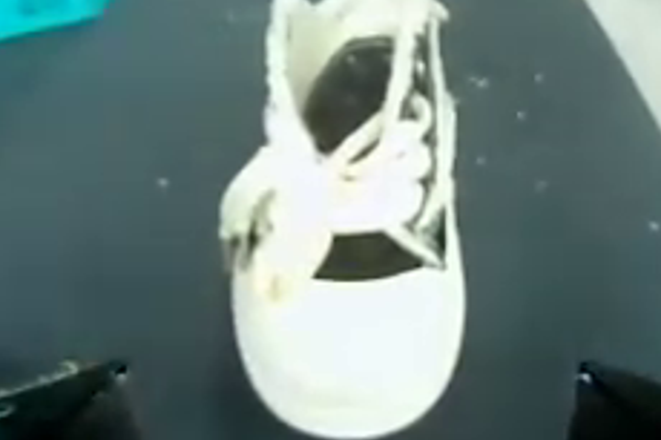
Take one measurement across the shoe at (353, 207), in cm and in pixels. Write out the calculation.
Actual size ≈ 9.1 cm
Edges: (224, 216), (453, 201)
Apparent size = √((453 − 224)² + (216 − 201)²) = 229 px
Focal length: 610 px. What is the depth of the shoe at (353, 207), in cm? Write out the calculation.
Distance = focal length × actual size / apparent size = 610 × 9.1 / 229 = 24.2 cm
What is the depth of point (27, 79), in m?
0.415
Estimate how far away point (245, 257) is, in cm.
23.6
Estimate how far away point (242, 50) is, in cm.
41.0
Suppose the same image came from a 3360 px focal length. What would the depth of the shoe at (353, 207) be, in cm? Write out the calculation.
Distance = focal length × actual size / apparent size = 3360 × 9.1 / 229 = 133.5 cm
